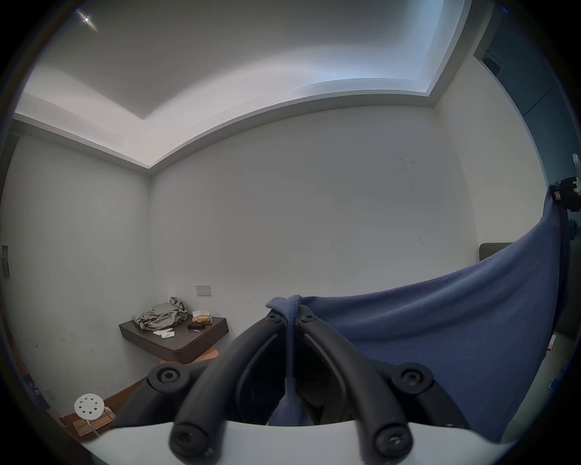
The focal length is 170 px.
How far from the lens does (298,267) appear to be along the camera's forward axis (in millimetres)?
1203

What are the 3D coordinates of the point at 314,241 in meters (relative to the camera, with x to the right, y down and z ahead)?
(0.164, 0.058, 1.189)

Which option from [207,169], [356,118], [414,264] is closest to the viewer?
[414,264]

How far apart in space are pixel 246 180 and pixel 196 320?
3.911 feet

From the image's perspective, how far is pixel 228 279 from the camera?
4.288ft

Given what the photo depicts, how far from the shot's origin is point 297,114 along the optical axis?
49.09 inches

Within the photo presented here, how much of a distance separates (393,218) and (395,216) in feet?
0.079

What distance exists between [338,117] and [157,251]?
2207 mm

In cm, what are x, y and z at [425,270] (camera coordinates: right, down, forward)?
(100.1, 27.7, 100.5)

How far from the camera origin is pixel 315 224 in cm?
119.4

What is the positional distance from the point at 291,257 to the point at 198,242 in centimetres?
84.8

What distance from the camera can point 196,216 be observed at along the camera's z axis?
1403mm

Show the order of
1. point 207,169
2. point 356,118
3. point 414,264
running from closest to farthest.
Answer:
point 414,264
point 356,118
point 207,169

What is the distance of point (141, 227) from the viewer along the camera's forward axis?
4.750 ft

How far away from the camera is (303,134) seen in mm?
1250

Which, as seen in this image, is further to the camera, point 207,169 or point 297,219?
point 207,169

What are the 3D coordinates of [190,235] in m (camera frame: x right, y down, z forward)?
(-0.919, 0.023, 1.406)

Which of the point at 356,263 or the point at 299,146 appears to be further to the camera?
the point at 299,146

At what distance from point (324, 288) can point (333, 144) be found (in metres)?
1.083

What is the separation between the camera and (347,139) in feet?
3.860

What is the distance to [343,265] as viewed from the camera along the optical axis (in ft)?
3.742

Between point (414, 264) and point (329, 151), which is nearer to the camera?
point (414, 264)

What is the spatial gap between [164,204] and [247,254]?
3.778ft
